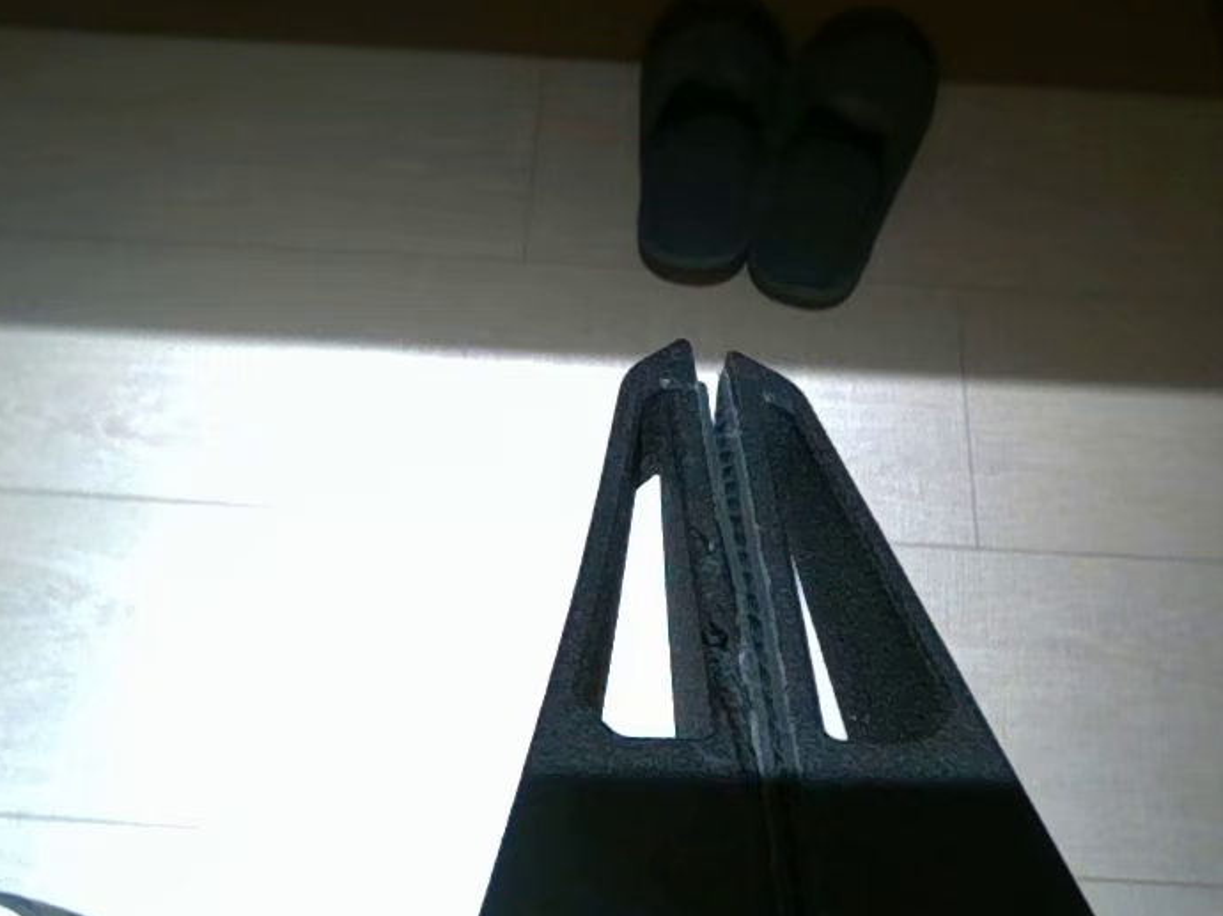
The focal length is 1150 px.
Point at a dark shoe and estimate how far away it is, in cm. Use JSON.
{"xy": [865, 71], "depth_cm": 82.7}
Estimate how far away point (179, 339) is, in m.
0.77
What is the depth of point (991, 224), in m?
0.83
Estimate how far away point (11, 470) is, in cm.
72.9
